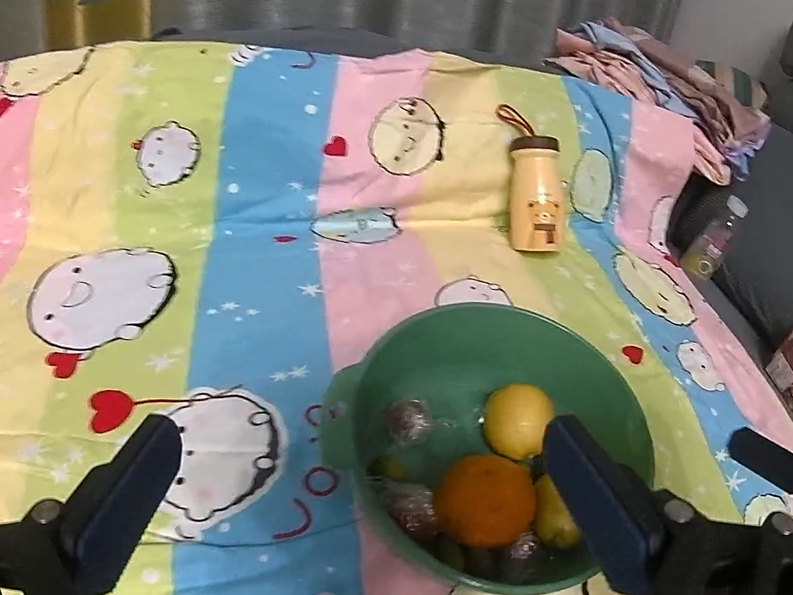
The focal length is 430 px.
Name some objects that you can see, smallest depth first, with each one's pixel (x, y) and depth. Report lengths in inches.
- plastic-wrapped fruit: [521, 563]; 8.6 in
- plastic-wrapped fruit: [554, 526]; 8.7 in
- plastic-wrapped fruit: [484, 500]; 8.8 in
- plastic-wrapped fruit: [410, 505]; 9.3 in
- yellow lemon: [516, 416]; 11.1 in
- plastic-wrapped fruit: [408, 421]; 11.5 in
- yellow bottle: [537, 213]; 18.6 in
- clear plastic bottle: [703, 257]; 22.3 in
- pile of clothes: [608, 53]; 22.3 in

